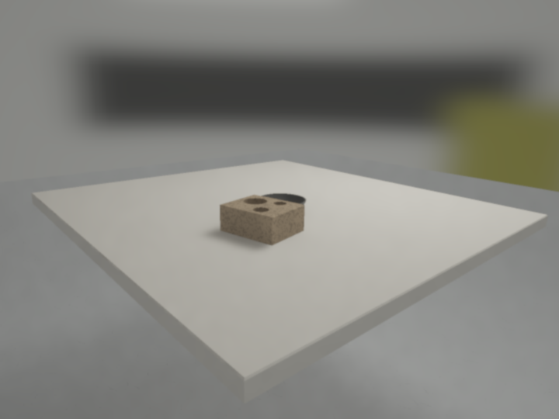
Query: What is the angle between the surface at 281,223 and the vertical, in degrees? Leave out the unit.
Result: 0
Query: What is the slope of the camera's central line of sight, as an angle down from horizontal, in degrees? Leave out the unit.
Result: 16
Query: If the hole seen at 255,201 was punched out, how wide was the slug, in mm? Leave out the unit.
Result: 48
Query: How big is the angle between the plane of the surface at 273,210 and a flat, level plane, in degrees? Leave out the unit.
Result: 0
